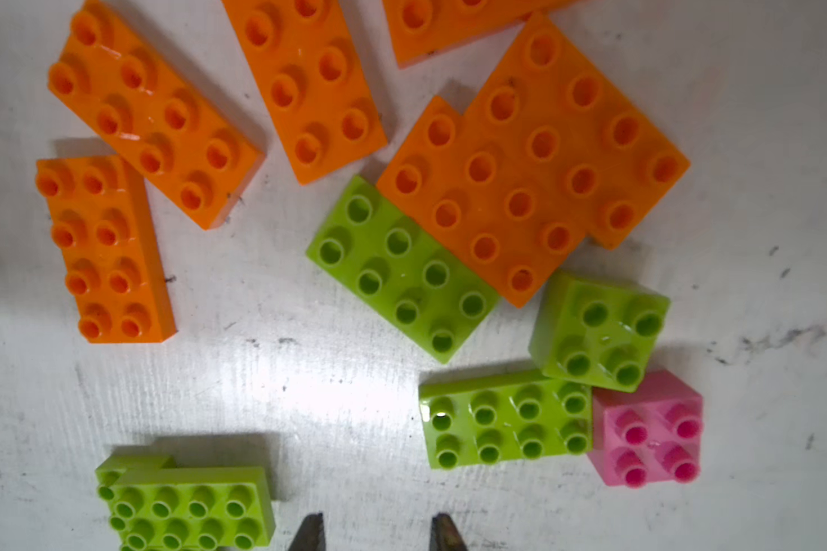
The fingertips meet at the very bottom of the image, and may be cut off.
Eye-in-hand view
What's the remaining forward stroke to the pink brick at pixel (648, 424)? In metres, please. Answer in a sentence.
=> It's 0.043 m.
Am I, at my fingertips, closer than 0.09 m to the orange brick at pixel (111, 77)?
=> no
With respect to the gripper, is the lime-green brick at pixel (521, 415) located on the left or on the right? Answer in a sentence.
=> Pretty sure it's right.
